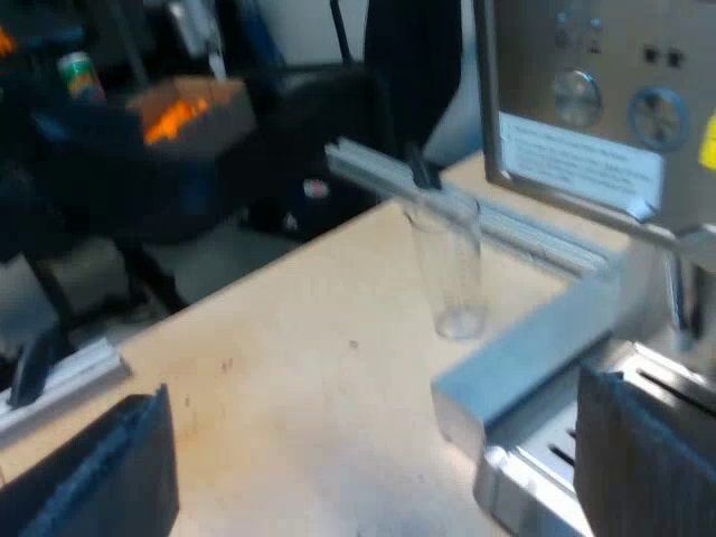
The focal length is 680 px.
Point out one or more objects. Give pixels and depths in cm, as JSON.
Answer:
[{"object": "machine", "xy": [582, 101], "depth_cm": 22.8}, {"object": "pale wooden bench", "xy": [280, 369], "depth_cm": 55.7}]

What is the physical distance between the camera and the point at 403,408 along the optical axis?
49.8 cm

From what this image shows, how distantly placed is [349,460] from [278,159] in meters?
0.69

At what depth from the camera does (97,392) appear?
575 millimetres

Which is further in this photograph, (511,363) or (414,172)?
(414,172)

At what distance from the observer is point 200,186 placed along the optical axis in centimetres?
28.7

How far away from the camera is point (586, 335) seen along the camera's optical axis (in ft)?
1.49

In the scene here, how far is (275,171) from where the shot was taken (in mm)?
1040

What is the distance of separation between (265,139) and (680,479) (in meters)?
1.09

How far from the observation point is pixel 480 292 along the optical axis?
52.6 centimetres

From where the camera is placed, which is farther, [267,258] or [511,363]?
[267,258]

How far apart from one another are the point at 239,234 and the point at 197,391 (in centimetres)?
165.4

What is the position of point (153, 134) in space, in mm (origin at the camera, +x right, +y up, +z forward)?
(-350, 239, 1126)

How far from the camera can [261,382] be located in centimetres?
54.9

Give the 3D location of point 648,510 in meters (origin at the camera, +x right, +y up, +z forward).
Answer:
(0.035, -0.029, 0.087)

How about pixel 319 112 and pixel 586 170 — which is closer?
pixel 586 170

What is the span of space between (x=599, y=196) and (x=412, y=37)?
1083mm

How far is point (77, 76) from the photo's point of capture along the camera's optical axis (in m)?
1.13
